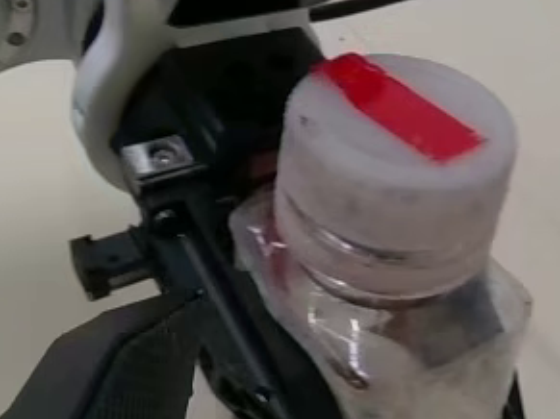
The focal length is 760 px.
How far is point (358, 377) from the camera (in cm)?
12.2
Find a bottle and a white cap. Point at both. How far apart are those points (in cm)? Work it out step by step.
Bottle: at (364, 250), depth ~ 11.5 cm
White cap: at (397, 145), depth ~ 11.4 cm
Difference in the image plane ~ 1.7 cm
Depth difference = 11.5 - 11.4 = 0.1 cm
Straight-line distance = sqrt(difference in the image plane**2 + depth difference**2) = sqrt(1.7**2 + 0.1**2) = 1.7 cm
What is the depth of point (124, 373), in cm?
7.5
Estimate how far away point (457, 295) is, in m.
0.125
